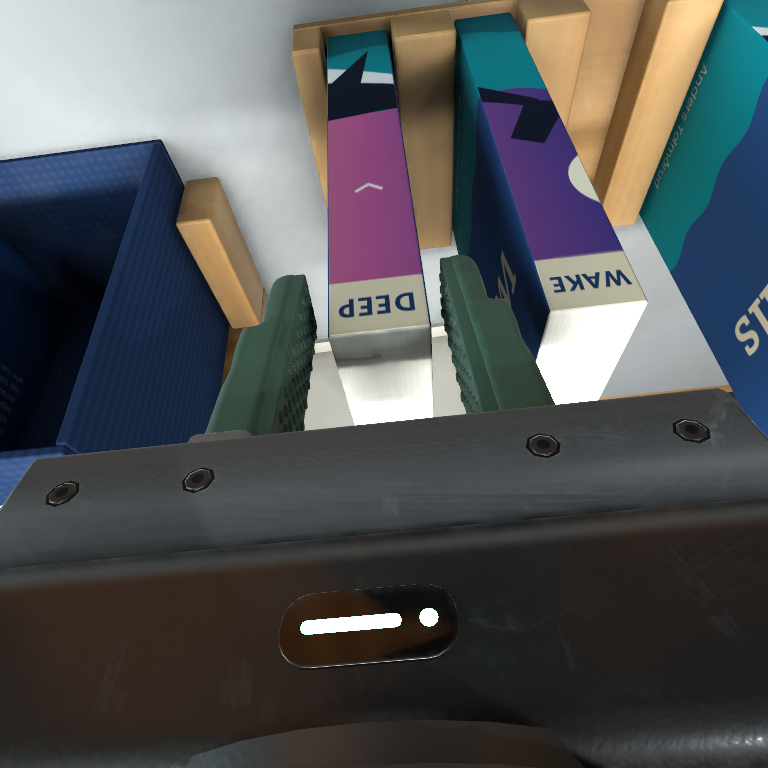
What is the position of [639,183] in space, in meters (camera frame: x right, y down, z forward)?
(0.145, -0.113, 0.284)

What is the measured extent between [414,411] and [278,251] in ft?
0.711

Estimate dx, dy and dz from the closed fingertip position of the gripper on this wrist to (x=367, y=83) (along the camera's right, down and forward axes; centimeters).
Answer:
(-0.4, -9.4, 4.4)

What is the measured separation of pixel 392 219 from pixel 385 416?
0.212 feet

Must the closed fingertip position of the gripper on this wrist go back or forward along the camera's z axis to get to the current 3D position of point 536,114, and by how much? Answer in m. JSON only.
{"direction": "forward", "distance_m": 0.021}

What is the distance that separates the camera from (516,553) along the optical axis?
0.058 metres

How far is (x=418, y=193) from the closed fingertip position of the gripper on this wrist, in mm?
143

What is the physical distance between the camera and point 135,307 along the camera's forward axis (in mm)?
227

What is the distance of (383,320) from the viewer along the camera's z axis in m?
0.136

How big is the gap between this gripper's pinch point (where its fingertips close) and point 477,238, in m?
0.090

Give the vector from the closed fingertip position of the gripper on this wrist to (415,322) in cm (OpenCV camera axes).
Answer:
(1.1, 1.3, -2.7)

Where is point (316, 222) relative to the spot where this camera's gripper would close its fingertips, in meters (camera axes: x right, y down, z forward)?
(-0.041, -0.076, 0.164)

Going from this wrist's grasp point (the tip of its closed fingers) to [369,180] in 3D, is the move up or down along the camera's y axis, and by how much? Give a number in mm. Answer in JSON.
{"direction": "up", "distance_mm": 40}

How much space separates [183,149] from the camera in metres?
0.279

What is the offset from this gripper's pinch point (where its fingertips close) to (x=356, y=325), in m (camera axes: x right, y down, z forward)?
(-0.005, 0.013, -0.025)

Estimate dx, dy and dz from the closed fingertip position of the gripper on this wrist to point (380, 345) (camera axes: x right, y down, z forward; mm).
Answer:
(2, 18, -23)

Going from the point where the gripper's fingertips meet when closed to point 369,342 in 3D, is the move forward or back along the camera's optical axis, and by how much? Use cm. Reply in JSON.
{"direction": "back", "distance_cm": 2.4}

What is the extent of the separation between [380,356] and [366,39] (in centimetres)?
17.0

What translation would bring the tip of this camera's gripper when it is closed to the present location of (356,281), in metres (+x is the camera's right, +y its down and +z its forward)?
(-0.005, -0.001, -0.016)

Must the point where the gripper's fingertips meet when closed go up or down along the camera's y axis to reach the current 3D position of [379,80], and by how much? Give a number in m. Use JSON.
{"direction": "up", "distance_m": 0.095}
